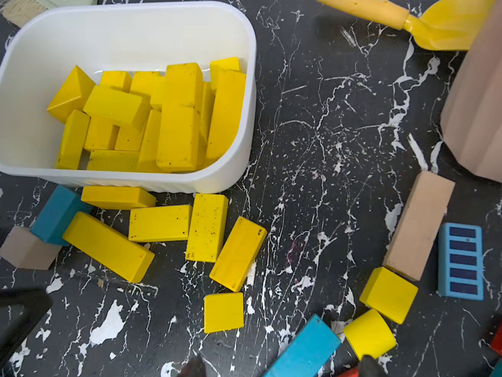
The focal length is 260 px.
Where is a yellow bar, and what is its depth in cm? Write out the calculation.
Location: (211, 205)
Edges: (190, 225), (224, 230)
Span in pixels = √((224 - 190)² + (230 - 225)²) = 34 px
Actual span ≈ 3.3 cm
Distance from the camera = focal length × actual span / span in pixels = 260 × 3.3 / 34 = 25.2 cm
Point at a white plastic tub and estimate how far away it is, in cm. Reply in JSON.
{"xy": [134, 36], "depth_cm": 26.7}
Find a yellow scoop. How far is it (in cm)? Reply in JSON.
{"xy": [448, 26], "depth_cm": 26.7}
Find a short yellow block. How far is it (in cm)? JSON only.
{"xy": [101, 242], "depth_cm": 25.0}
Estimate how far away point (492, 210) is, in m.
0.234
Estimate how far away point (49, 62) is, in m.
0.263
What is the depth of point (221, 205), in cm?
24.6
